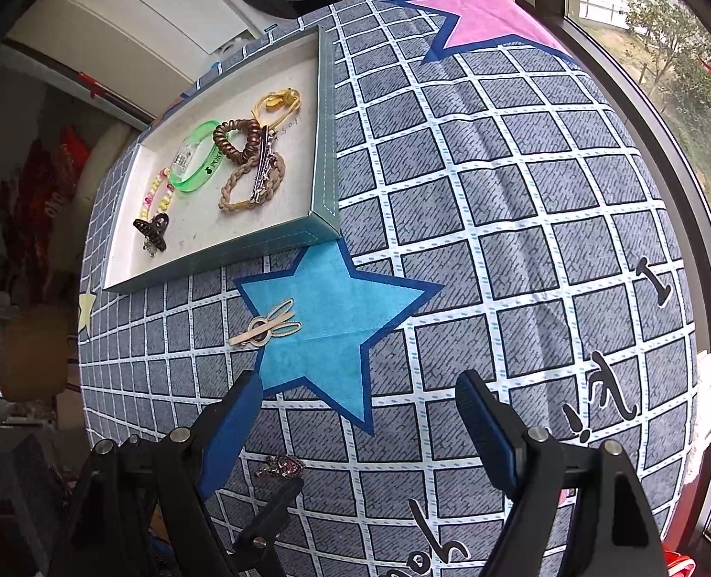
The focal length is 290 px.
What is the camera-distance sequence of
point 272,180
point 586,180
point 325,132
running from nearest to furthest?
point 586,180 → point 325,132 → point 272,180

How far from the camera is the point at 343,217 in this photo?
17.6 cm

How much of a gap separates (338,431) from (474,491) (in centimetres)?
8.5

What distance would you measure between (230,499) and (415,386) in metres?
0.180

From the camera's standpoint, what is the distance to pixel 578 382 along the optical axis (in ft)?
0.360

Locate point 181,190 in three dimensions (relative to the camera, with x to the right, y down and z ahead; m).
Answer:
(-0.168, -0.097, 0.238)

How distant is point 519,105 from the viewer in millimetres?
142

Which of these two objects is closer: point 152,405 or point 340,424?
point 340,424

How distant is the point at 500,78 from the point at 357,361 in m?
0.218

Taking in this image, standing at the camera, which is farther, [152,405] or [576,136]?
[152,405]

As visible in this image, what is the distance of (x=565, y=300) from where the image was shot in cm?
12.0

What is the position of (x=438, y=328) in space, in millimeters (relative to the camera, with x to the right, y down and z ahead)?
(42, 20, 144)

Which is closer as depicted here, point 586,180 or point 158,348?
point 586,180

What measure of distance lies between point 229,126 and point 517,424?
285 mm

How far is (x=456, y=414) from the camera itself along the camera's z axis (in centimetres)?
13.3

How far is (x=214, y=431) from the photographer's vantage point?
7.2 cm

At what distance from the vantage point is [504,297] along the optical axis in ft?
0.436

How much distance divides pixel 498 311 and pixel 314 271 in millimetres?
107

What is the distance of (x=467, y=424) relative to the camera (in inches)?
3.78

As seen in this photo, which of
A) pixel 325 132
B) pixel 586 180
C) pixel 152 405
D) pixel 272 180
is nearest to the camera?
pixel 586 180

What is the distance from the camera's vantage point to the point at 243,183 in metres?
0.211

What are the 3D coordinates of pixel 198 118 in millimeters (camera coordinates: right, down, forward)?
(-191, -208, 276)

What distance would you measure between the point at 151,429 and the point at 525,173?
38.2 cm
